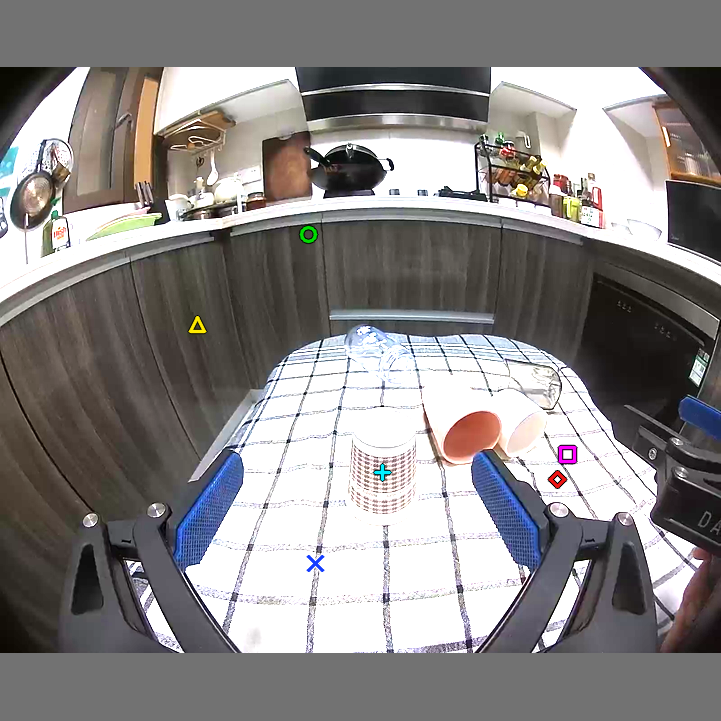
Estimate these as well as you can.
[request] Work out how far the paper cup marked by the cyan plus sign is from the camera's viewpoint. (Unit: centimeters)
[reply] 20.2 centimetres
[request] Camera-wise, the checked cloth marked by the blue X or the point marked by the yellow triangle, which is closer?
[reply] The checked cloth marked by the blue X
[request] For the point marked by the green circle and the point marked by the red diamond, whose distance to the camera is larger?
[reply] The point marked by the green circle
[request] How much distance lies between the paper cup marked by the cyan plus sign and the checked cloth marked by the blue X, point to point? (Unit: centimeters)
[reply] 10.0 centimetres
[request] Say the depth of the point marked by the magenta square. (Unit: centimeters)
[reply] 26.6 centimetres
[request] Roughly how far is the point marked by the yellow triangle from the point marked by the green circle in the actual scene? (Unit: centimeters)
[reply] 45.4 centimetres
